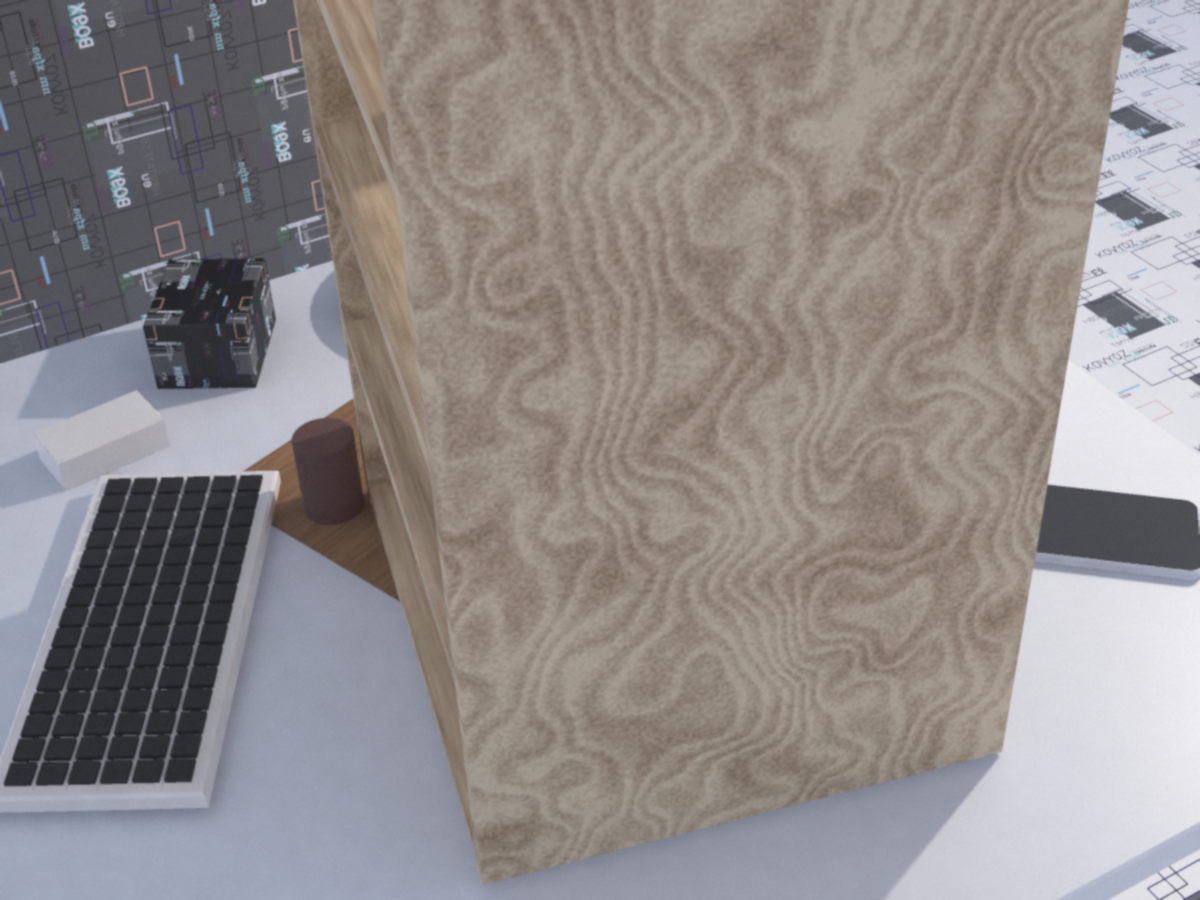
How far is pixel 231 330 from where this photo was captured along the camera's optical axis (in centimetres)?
131.4

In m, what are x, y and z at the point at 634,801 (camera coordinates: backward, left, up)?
(-0.962, -0.019, -0.196)

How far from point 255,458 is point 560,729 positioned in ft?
1.511

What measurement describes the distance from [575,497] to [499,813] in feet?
0.712

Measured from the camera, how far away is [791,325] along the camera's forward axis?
2.590 feet

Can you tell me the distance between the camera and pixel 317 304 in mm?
1438

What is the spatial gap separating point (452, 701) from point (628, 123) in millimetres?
472

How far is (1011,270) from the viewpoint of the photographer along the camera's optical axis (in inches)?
31.78

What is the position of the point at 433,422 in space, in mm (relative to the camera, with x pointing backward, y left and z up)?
(-765, 74, 12)

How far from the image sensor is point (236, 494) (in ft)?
3.995

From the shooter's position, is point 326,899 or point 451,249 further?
point 326,899

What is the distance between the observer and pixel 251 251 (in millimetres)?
1643

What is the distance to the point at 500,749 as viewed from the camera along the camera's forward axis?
0.905 m

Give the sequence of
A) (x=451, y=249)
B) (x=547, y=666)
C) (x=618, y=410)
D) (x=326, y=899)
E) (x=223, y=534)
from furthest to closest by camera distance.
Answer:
(x=223, y=534) → (x=326, y=899) → (x=547, y=666) → (x=618, y=410) → (x=451, y=249)

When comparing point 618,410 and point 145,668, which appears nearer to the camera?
point 618,410

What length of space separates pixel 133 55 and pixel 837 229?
90.9 cm

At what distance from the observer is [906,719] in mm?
988

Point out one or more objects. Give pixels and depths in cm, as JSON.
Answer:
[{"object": "keyboard", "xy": [142, 646], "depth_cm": 110.6}, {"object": "phone", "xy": [1120, 532], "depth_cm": 117.3}]
